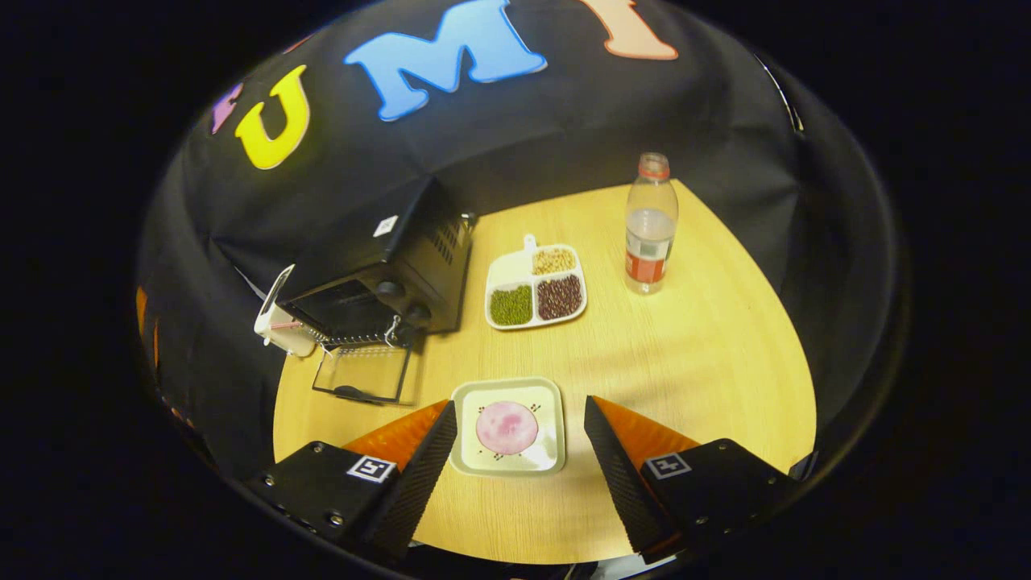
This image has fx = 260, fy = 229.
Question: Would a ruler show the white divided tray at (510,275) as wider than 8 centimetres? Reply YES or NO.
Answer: YES

